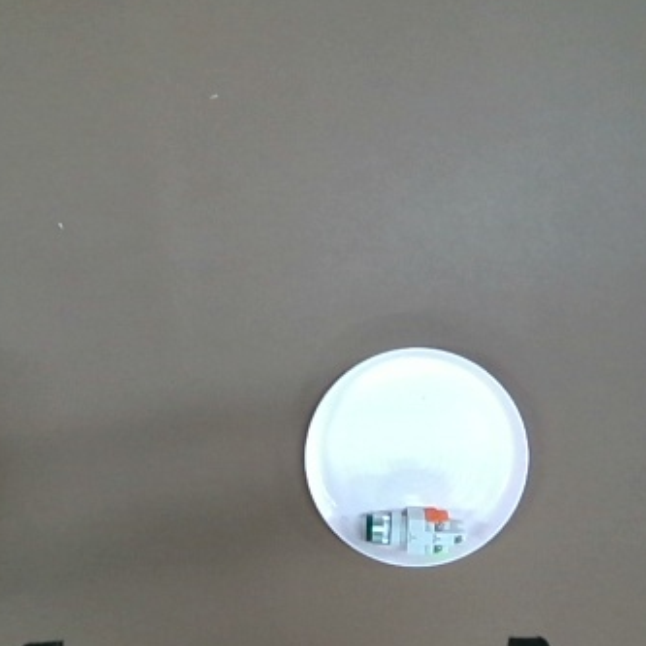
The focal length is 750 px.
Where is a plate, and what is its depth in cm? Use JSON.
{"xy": [416, 427], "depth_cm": 63.3}
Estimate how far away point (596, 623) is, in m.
0.65
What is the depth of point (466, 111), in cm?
61.0
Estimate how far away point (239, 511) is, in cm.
65.2
